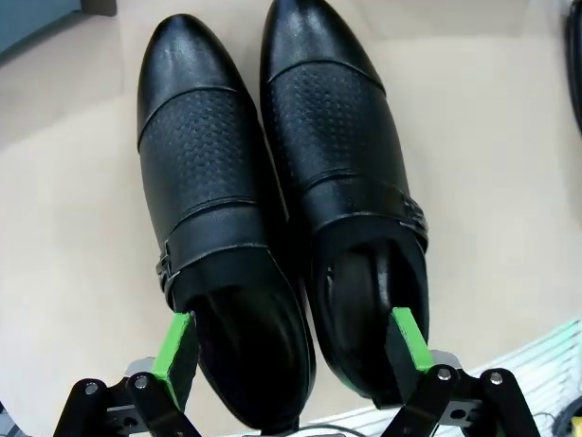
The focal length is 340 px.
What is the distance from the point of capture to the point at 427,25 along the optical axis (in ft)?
0.755

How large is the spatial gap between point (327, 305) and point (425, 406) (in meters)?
0.081

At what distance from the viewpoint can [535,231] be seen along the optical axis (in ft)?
0.882

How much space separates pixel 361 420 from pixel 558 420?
0.538 metres

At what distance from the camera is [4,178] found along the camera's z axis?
22.2cm

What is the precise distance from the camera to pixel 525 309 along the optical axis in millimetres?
284

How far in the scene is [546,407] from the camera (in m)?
0.496

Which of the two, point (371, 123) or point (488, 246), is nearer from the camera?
point (371, 123)

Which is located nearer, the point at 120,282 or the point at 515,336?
the point at 120,282

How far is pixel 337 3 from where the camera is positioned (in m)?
0.223

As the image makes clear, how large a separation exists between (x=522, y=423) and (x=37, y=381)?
39.4 centimetres

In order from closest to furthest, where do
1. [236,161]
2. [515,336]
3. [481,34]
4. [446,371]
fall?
[446,371], [236,161], [481,34], [515,336]

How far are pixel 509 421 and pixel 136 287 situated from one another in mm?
255

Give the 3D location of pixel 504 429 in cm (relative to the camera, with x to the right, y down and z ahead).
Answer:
(6.1, 6.0, 7.1)

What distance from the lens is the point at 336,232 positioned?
15.8 centimetres

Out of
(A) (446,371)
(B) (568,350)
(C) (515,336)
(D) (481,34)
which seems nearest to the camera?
(A) (446,371)

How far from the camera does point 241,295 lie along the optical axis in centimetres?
14.9

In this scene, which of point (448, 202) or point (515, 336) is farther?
point (515, 336)

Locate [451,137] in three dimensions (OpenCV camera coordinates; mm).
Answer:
(127, -64, 248)

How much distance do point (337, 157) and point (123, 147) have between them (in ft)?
0.521

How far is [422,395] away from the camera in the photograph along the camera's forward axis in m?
0.085

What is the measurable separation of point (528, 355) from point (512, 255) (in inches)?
13.49

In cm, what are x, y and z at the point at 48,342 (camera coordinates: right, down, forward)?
(-22.7, 11.5, 25.0)
